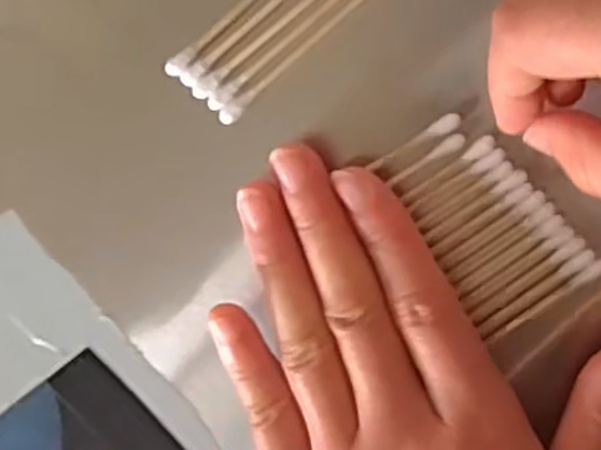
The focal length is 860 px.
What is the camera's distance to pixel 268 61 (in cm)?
25.7

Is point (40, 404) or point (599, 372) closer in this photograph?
point (599, 372)

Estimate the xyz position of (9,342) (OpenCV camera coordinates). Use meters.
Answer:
(-0.083, 0.033, 0.295)

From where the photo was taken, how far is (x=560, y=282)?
25.2 cm

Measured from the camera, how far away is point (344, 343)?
0.253m

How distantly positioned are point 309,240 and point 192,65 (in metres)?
0.061

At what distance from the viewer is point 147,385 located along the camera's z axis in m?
0.288

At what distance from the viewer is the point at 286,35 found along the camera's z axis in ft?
0.834

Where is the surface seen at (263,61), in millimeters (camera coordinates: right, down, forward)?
(-10, -48, 257)

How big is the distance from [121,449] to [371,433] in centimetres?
8.3

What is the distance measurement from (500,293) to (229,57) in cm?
10.6

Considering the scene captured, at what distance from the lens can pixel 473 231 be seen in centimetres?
25.4

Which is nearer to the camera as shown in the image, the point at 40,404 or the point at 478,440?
the point at 478,440

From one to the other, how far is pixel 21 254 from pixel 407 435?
0.127 meters

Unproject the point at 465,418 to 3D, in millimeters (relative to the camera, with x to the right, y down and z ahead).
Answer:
(47, 54, 245)

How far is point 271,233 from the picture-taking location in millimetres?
255

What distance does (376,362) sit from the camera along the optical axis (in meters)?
0.250

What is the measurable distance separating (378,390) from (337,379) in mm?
12

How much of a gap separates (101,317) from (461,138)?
12.2cm

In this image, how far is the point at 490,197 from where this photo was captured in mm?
251
